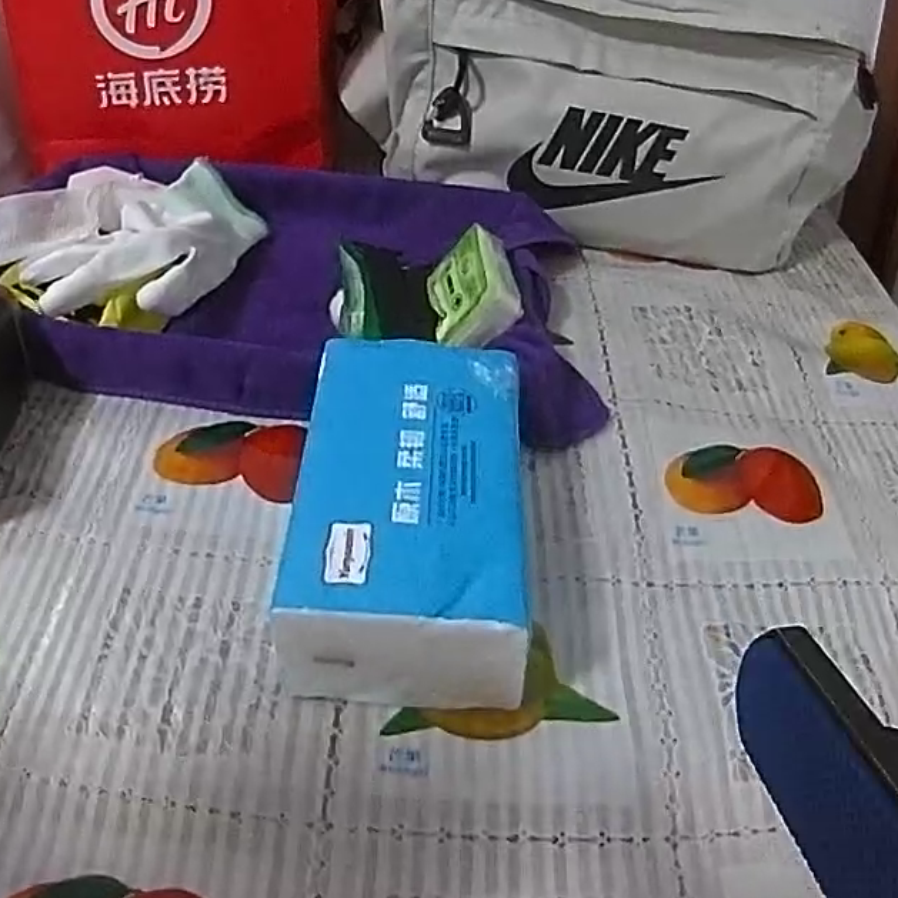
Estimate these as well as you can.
Going by the photo, to move the blue tissue pack to where the purple towel @ 247,349 is, would you go right or left?
Options: right | left
=> left
Please say whether the blue tissue pack is too wide for gripper fingers that open to 5 centimeters.
Options: Yes | No
=> Yes
With the camera as the reference point, is the purple towel @ 247,349 closer or farther than the blue tissue pack?
Options: farther | closer
=> farther
To be placed on the purple towel @ 247,349, does the blue tissue pack have to go down or up in the frame?
Options: up | down
=> up
